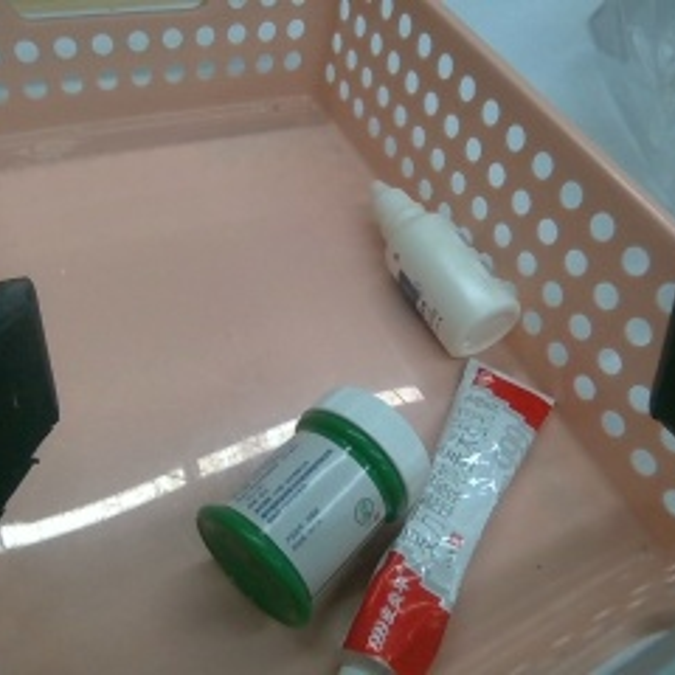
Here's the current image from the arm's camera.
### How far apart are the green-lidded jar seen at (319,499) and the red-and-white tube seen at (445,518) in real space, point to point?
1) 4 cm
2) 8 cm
1

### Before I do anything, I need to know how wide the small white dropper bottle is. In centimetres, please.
3 cm.

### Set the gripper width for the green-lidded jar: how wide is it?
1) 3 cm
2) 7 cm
1

